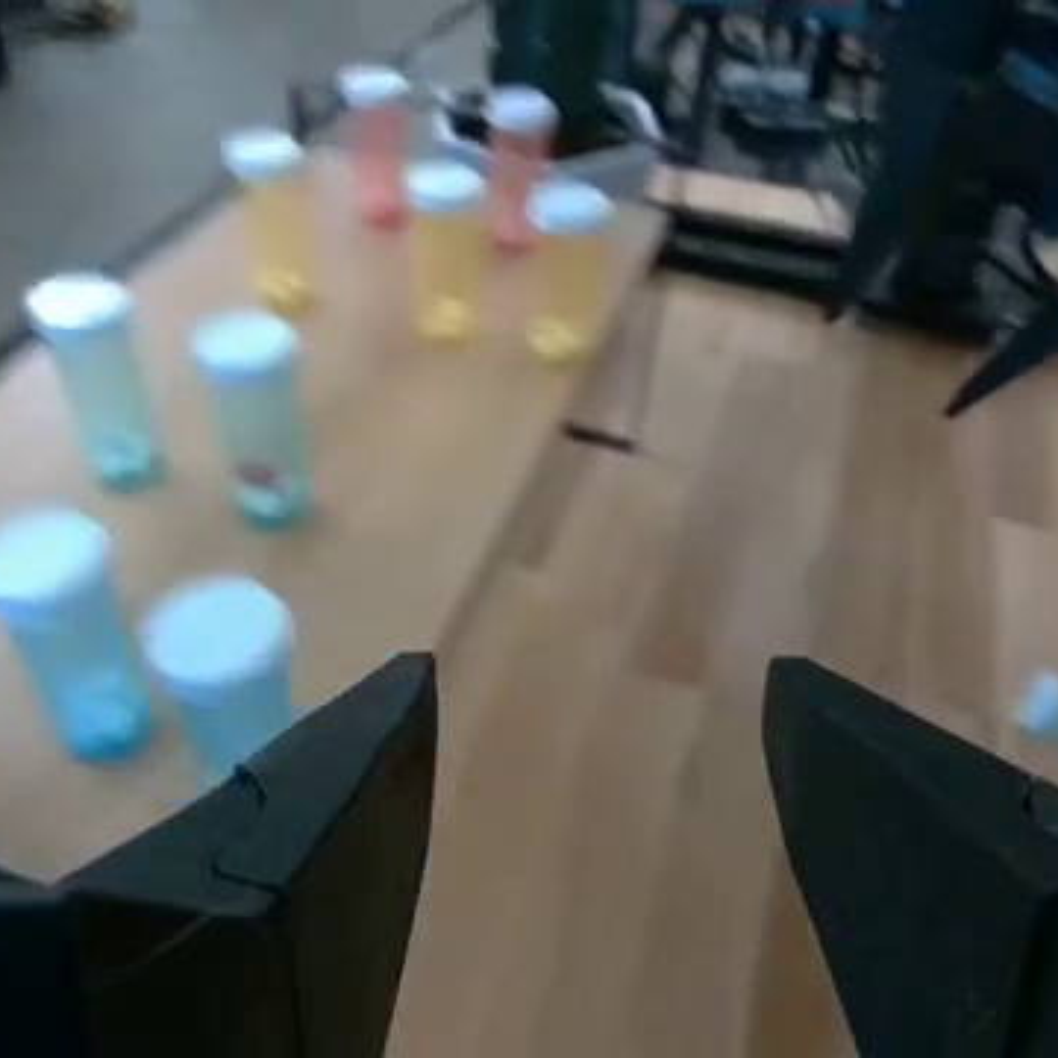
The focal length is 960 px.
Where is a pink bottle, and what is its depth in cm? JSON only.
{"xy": [521, 116], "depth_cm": 38.7}
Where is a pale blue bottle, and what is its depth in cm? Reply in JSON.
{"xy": [39, 562], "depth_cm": 19.2}
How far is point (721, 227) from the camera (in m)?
0.735
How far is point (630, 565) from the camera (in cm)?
49.0
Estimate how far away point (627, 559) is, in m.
0.493
